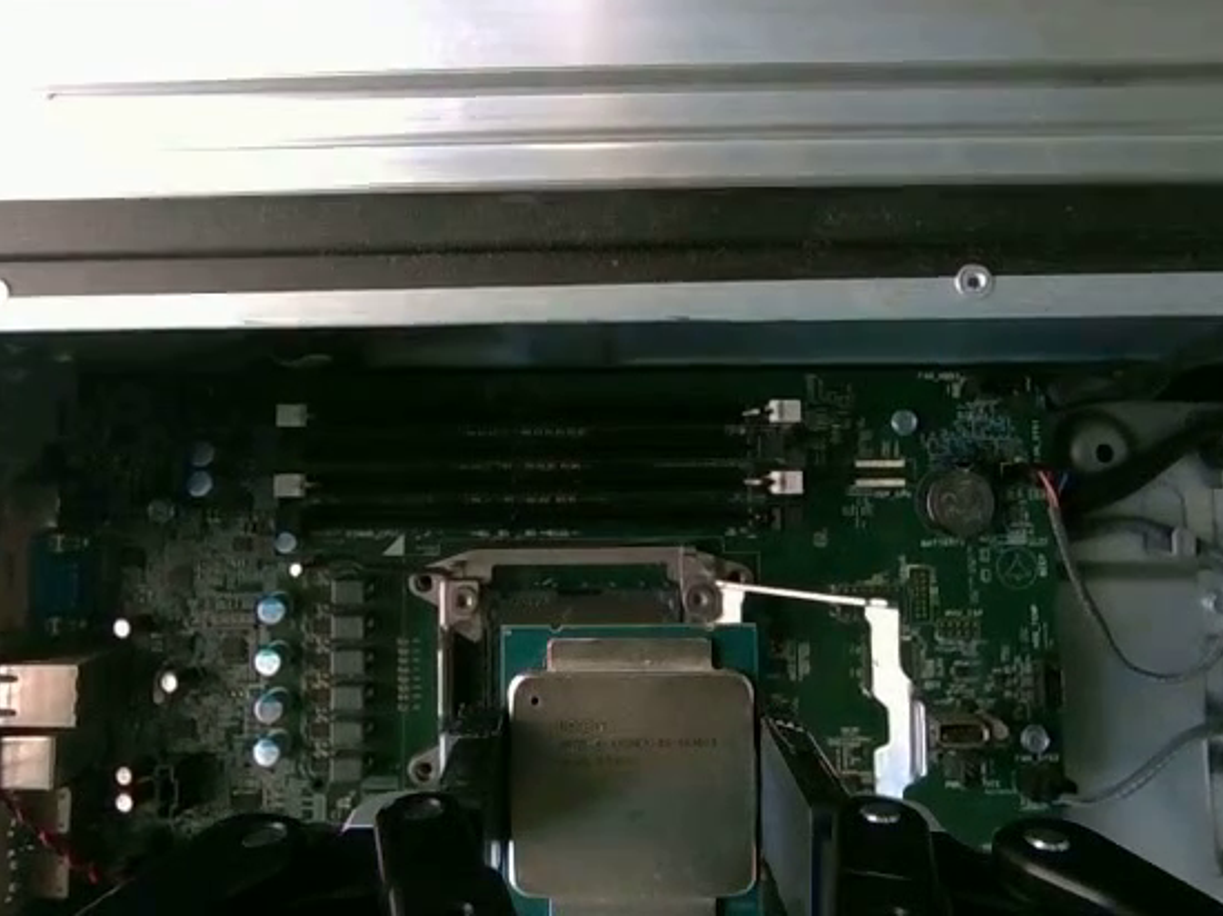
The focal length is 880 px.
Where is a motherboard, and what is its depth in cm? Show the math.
Pixel: (312, 561)
Opposite edges: (31, 620), (1053, 593)
Apparent size = sqrt((1053 - 31)**2 + (620 - 593)**2) = 1022 px
Actual size ~ 30.5 cm
Depth = focal length * actual size / apparent size = 880 * 30.5 / 1022 = 26.3 cm
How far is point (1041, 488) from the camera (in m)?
0.264
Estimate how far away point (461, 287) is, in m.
0.122
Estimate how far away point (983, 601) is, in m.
0.263
